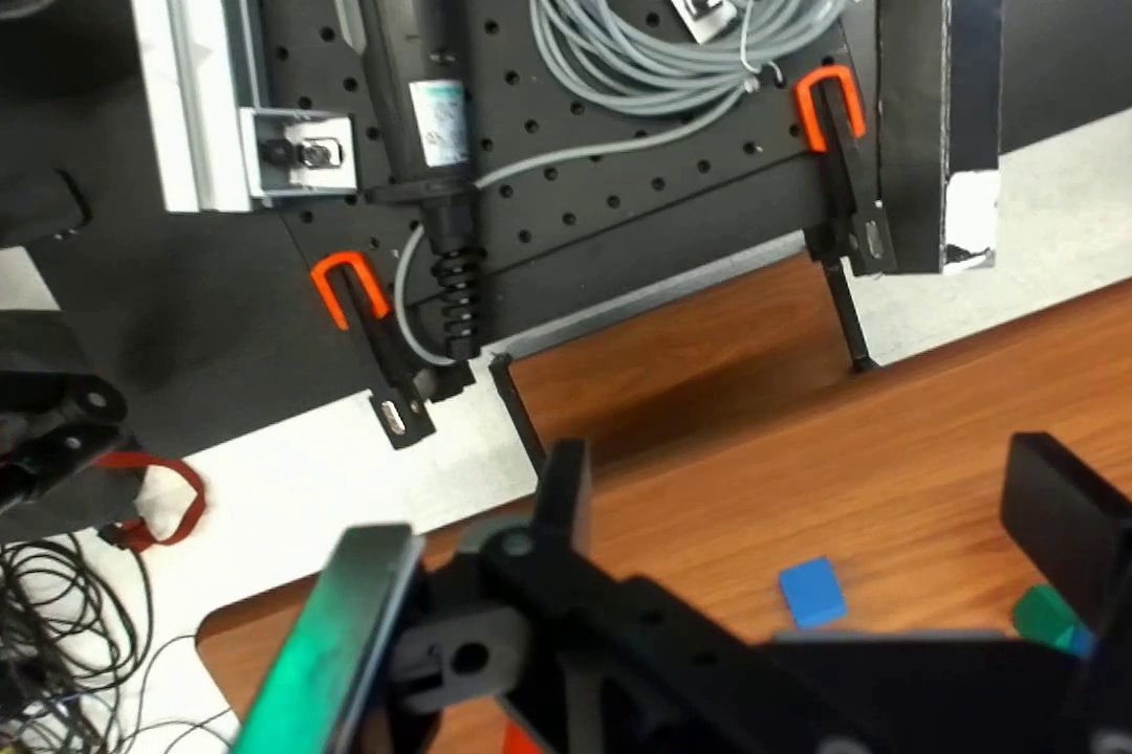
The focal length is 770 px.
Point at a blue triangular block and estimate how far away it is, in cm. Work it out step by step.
Pixel: (813, 594)
Endpoints: (785, 605), (840, 584)
Size in pixels = sqrt((840 - 785)**2 + (605 - 584)**2) = 59 px
Real size ~ 3.3 cm
Distance = focal length * real size / size in pixels = 770 * 3.3 / 59 = 43.1 cm
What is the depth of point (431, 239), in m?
0.399
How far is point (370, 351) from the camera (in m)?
0.407
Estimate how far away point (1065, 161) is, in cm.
116.0
